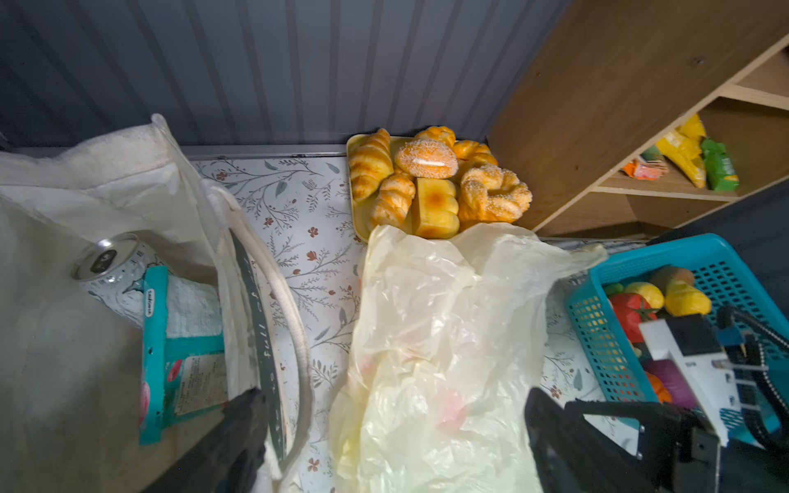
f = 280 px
Regarding the picture, is the tote down or up from the teal packet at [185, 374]? Format: JSON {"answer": "up"}
Which vertical direction in the frame moves the gripper away from the plastic bag at [428, 425]? Format: JSON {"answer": "up"}
Seen from the camera, does the tote appear closer or farther than the plastic bag at [428, 425]? Format: JSON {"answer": "closer"}
Horizontal direction for moving the plastic bag at [428, 425] to the teal packet? (left/right)
Format: JSON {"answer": "left"}
The tote is the target. Which way does the plastic bag at [428, 425] have to move in the image to reach it, right or left? Format: JSON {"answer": "left"}
